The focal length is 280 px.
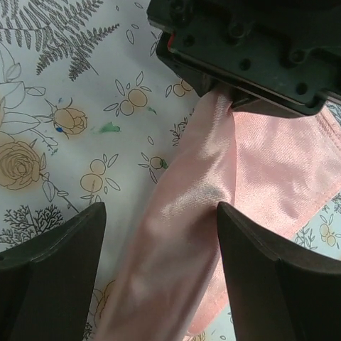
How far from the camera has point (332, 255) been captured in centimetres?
21.4

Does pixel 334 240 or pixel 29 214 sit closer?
pixel 29 214

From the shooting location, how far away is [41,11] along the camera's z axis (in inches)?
6.49

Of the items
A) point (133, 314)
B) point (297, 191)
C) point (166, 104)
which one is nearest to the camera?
point (133, 314)

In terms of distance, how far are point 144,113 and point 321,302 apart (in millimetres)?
147

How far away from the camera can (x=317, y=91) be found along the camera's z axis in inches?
3.64

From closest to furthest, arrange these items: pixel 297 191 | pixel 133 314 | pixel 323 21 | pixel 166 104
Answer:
pixel 323 21
pixel 133 314
pixel 166 104
pixel 297 191

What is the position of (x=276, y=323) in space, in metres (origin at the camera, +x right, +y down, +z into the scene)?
(0.027, 0.039, 0.072)

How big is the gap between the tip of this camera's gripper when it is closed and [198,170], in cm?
2.9

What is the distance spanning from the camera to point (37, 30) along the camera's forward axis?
0.163m

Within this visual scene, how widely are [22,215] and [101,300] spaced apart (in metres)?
0.066

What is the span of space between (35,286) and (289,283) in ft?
0.202

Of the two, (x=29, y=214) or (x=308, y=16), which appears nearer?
(x=308, y=16)

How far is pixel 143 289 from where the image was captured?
149mm

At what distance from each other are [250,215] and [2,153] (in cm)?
16.0

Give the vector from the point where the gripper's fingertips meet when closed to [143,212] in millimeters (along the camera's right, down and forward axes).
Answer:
(-11, 5, 23)

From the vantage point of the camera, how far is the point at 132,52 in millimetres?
180

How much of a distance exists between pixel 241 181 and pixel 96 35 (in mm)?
135

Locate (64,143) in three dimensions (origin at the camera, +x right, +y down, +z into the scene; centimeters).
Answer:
(-6.2, -1.6, 16.2)

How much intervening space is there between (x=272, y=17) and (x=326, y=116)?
0.166m

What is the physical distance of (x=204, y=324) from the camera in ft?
0.567

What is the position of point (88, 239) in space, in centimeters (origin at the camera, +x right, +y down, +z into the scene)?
(-3.4, 2.9, 11.5)

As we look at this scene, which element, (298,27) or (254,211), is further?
(254,211)

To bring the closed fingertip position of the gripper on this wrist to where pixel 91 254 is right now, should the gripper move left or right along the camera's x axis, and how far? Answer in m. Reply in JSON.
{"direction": "left", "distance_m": 0.029}

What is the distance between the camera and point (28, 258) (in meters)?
0.076

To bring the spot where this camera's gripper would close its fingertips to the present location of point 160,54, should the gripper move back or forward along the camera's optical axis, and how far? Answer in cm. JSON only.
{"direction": "back", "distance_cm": 3.7}

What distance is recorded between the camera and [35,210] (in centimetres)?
15.3
